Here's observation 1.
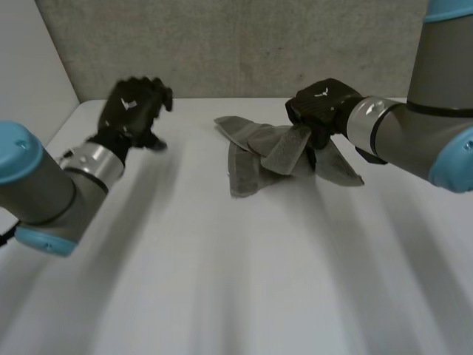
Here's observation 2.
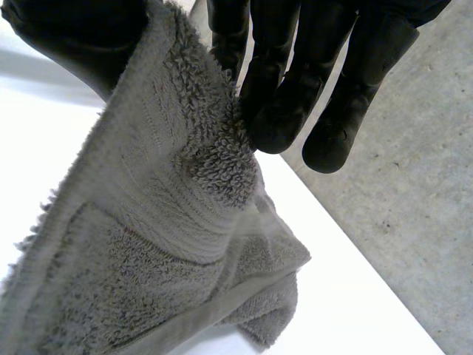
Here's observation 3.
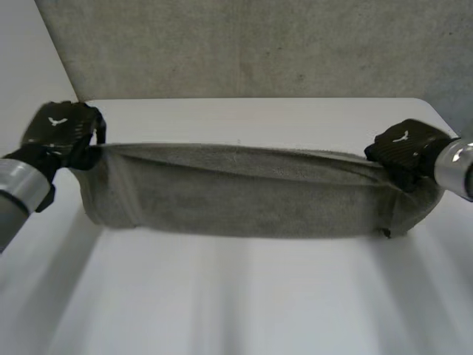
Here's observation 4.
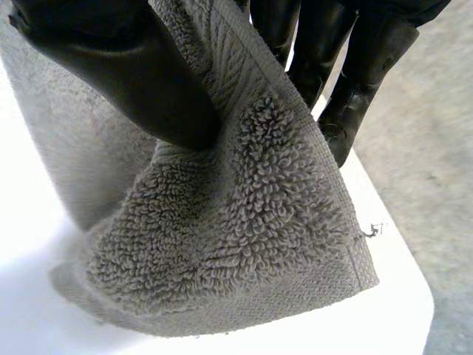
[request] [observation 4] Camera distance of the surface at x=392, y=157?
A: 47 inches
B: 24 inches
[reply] B
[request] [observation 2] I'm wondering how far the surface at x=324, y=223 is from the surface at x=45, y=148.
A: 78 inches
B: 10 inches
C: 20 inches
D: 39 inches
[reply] C
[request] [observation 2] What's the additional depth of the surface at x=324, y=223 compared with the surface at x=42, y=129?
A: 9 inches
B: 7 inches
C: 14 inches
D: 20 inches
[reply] B
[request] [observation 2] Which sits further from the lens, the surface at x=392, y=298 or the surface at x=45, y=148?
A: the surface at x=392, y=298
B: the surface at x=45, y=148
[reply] A
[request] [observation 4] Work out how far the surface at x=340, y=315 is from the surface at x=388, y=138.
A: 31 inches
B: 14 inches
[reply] B
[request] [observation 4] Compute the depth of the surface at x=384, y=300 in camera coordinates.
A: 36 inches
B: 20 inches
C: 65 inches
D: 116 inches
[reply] B
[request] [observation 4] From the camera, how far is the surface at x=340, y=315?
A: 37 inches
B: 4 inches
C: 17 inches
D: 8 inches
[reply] C
